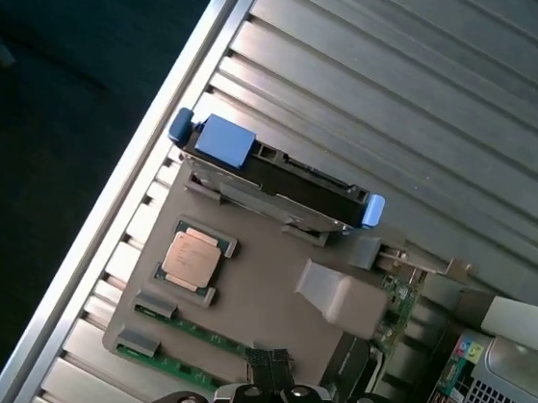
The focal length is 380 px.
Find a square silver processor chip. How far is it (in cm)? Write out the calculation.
Pixel: (191, 260)
Endpoints: (180, 284), (201, 238)
Size in the image = sqrt((201 - 180)^2 + (284 - 238)^2) = 51 px
True size: about 4.3 cm
Depth = focal length * true size / size in the image = 380 * 4.3 / 51 = 32.0 cm
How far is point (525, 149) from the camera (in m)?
0.37
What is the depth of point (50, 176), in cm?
119.6
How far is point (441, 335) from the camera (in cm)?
34.2
